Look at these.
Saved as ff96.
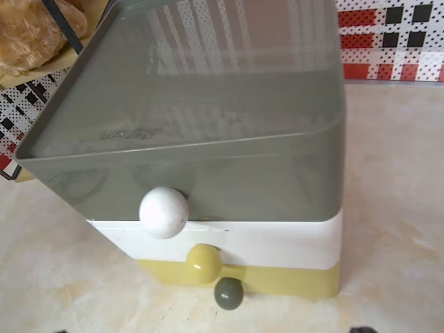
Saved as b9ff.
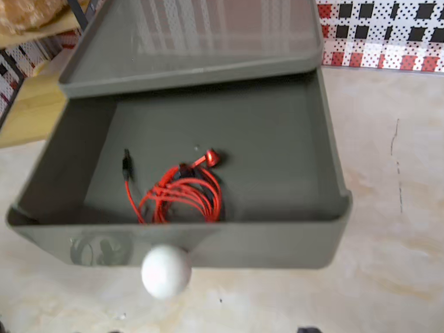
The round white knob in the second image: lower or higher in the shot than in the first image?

lower

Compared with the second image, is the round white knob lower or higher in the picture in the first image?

higher

